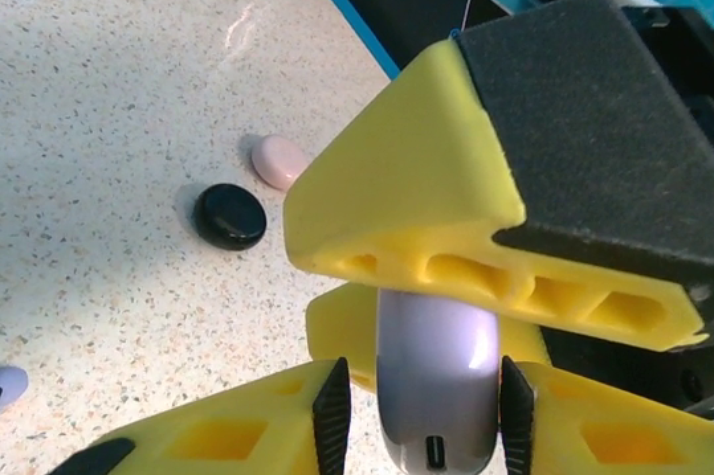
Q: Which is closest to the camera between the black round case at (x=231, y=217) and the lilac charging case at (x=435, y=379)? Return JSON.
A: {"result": "lilac charging case"}
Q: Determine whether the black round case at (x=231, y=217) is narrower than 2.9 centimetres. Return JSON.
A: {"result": false}
